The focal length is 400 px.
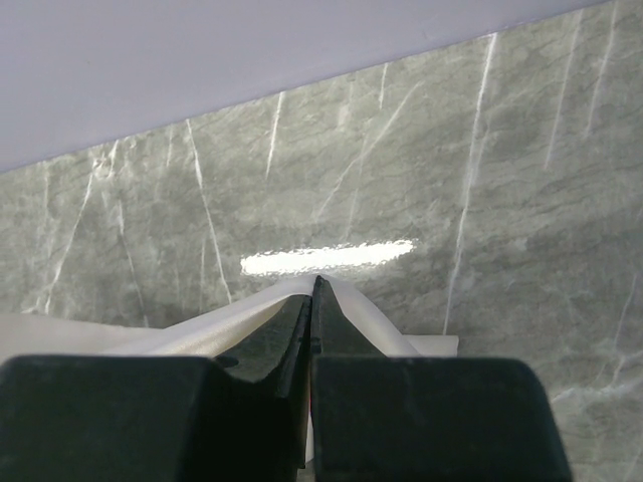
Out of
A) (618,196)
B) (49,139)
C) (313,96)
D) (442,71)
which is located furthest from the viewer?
(49,139)

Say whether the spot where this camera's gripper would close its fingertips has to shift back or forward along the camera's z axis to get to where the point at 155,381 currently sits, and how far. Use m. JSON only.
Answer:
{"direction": "back", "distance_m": 0.117}

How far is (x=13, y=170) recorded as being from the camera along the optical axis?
0.429 m

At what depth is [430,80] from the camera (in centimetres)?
25.7

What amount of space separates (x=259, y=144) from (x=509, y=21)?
18.7 centimetres

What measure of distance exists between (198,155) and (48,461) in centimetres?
32.7

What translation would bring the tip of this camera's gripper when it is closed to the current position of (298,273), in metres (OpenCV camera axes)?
(-0.018, 0.007, 0.149)

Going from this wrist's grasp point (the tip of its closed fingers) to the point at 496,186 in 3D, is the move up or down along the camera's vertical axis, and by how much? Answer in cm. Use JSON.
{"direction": "up", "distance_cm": 5.1}

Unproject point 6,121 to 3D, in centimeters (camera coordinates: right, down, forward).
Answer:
(-25.1, -9.2, 30.3)

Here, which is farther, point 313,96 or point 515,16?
point 313,96

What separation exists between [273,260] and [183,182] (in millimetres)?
110

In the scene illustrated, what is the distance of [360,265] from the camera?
0.279 metres

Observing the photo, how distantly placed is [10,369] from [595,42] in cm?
28.7

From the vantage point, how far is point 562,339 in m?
0.233

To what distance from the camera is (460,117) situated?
25.1cm

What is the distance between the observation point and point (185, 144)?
33.5 cm

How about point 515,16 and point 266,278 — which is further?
point 266,278

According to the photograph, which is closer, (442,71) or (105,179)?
(442,71)

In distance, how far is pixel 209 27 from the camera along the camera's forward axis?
213mm

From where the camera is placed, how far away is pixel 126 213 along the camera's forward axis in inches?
14.36

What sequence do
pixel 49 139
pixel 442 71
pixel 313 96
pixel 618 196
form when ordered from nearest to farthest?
pixel 618 196
pixel 442 71
pixel 313 96
pixel 49 139

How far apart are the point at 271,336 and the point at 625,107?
240mm

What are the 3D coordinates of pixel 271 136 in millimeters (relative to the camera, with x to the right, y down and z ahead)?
(-45, -79, 303)

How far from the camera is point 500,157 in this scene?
0.243 m

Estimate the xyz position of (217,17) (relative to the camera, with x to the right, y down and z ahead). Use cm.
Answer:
(-5.9, -11.6, 20.5)

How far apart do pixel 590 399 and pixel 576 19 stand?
0.221 metres

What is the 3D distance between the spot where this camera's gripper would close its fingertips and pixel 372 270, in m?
0.132
